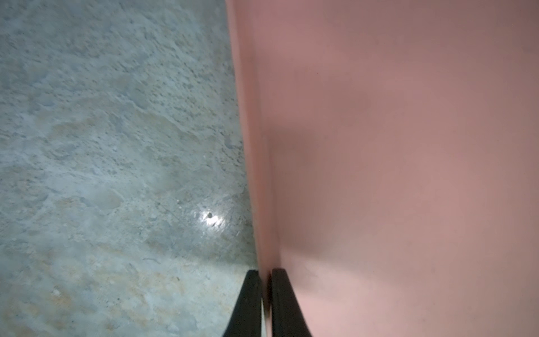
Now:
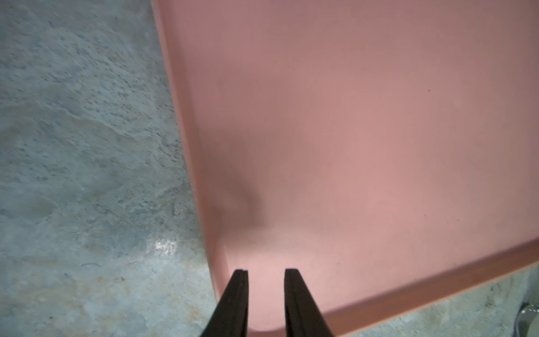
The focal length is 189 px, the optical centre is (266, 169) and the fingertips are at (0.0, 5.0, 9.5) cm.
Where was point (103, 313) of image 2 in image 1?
[160, 306]
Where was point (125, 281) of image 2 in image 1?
[180, 281]
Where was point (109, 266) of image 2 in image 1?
[166, 264]
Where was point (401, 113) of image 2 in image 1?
out of view
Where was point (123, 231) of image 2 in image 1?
[181, 233]
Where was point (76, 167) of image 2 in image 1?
[141, 164]
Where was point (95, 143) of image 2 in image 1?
[159, 139]
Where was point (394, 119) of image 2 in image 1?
out of view
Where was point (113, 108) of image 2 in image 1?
[177, 102]
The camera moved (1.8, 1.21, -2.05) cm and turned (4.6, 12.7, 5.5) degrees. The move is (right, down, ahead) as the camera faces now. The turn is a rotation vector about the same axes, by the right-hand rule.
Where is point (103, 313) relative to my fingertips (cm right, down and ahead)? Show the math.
In image 1: (160, 306)
Lens distortion: small
Corrected for the turn = (160, 306) rotated by (-4.6, -12.7, -5.5) degrees = (104, 372)
Parallax in y = 372 - 313 = 59 px
Pixels from centre = 372 - 169 = 203 px
Depth = (focal length * move down - pixels from centre * move ahead) / parallax = (189 * 1.21 - 203 * (-2.05)) / 59 = (228.69 - (-416.15)) / 59 = 644.84 / 59 = 10.9 cm
Right of the camera ≈ -9.5 cm
Down from the camera ≈ 7.8 cm
From the fingertips = (right, down, depth) - fingertips = (-9.5, 7.8, 10.9) - (0.0, 5.0, 9.5) = (-9.5, 2.8, 1.4) cm
Between the fingers? no
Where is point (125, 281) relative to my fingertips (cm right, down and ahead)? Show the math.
In image 1: (180, 281)
Lens distortion: small
Corrected for the turn = (180, 281) rotated by (-4.6, -12.7, -5.5) degrees = (130, 332)
Parallax in y = 332 - 281 = 51 px
Pixels from centre = 332 - 169 = 163 px
Depth = (focal length * move down - pixels from centre * move ahead) / parallax = (189 * 1.21 - 163 * (-2.05)) / 51 = (228.69 - (-334.15)) / 51 = 562.84 / 51 = 11.0 cm
Right of the camera ≈ -8.3 cm
Down from the camera ≈ 6.1 cm
From the fingertips = (right, down, depth) - fingertips = (-8.3, 6.1, 11.0) - (0.0, 5.0, 9.5) = (-8.3, 1.1, 1.5) cm
Between the fingers? no
